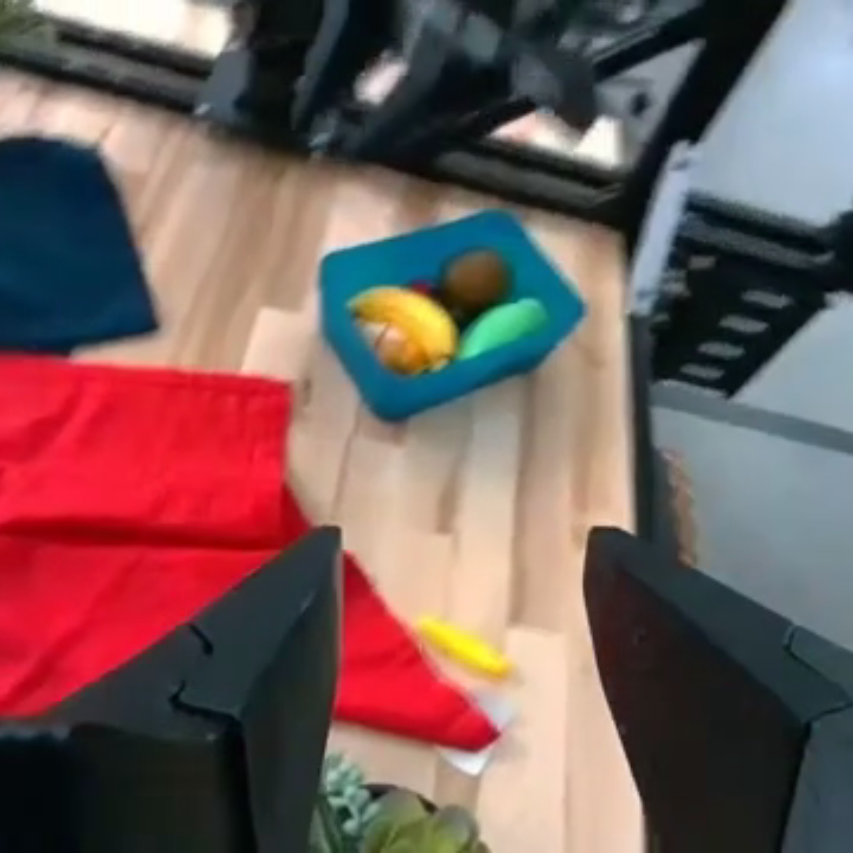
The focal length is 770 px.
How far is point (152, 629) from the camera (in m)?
0.465
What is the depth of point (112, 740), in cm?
3.9
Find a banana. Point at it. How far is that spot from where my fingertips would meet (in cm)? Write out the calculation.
Where the fingertips would meet: pixel (478, 567), depth ≈ 11.0 cm
Banana: pixel (389, 306), depth ≈ 59.5 cm
Forward = object depth − fingertip depth = 59.5 − 11.0 = 48.5 cm
Right of the fingertips ≈ -2.4 cm
Down from the fingertips ≈ -11.7 cm
Straight-line distance = √(forward² + right² + down²) = √(48.5² + (-2.4)² + (-11.7)²) = 49.9 cm
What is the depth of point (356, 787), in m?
0.438
